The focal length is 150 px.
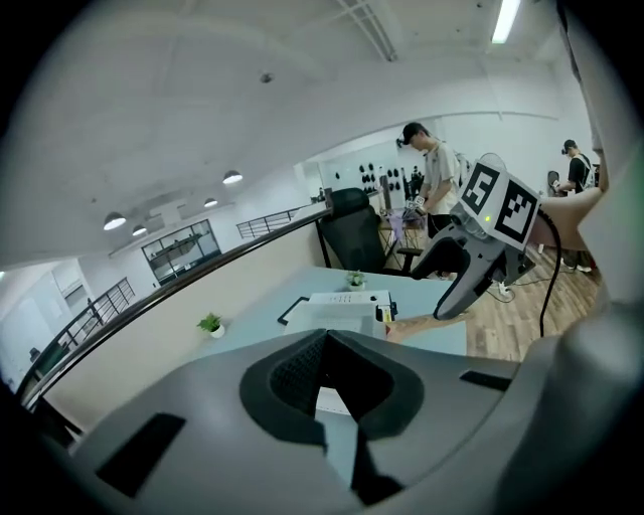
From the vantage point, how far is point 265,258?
0.748 metres

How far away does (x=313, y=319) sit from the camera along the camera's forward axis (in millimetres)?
373

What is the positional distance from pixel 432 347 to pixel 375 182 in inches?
199.53

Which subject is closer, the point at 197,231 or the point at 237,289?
the point at 237,289

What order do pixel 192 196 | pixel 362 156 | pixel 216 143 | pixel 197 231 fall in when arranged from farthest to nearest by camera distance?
pixel 197 231, pixel 192 196, pixel 362 156, pixel 216 143

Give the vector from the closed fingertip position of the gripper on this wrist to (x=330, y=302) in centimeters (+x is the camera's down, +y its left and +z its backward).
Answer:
(9.6, -1.0, -35.8)

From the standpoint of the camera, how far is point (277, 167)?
3969 millimetres

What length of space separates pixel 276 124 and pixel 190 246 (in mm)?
5886

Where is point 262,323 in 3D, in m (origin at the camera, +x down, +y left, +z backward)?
(0.275, 0.252, -0.556)

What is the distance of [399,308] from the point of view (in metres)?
0.473

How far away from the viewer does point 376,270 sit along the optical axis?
4.037 ft

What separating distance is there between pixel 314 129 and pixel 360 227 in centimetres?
314.5

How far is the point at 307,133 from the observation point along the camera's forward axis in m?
2.936

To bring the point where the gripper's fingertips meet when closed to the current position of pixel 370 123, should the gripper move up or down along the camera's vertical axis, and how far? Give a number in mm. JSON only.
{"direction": "up", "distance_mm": 2534}

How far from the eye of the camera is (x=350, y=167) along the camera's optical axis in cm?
459.4

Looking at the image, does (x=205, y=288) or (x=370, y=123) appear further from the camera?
(x=370, y=123)

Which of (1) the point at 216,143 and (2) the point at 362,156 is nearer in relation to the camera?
(1) the point at 216,143

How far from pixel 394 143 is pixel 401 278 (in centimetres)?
462.2

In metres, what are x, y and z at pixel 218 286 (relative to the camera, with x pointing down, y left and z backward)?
(0.132, 0.451, -0.564)

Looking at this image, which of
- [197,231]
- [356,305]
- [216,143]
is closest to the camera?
[356,305]

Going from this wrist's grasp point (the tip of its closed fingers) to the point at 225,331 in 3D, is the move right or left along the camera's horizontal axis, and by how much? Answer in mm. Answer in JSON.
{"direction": "left", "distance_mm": 429}

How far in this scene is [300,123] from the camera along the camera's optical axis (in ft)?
9.296

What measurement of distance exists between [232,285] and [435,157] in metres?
1.764

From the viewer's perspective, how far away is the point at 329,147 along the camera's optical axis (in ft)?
9.586

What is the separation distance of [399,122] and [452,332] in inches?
126.85

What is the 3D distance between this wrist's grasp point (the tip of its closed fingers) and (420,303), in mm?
495

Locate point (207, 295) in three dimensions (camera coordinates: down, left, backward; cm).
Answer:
(16.5, 48.2, -52.4)
